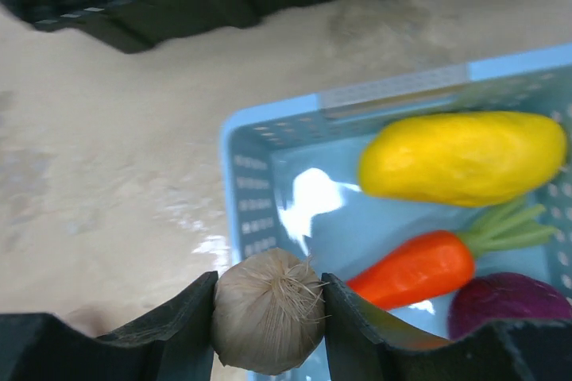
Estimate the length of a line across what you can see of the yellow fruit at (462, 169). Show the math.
Real span ≈ 5.7 cm
Edge pixels: (462, 113), (462, 205)
Span in pixels = 205 - 113 = 92 px
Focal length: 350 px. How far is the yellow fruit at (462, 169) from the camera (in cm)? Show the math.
Depth = focal length × real span / span in pixels = 350 × 5.7 / 92 = 21.7 cm
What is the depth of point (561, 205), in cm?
21.3
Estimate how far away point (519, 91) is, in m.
0.20
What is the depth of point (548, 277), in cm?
23.6
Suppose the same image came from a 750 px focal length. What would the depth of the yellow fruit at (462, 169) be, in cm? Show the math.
Depth = focal length × real span / span in pixels = 750 × 5.7 / 92 = 46.5 cm
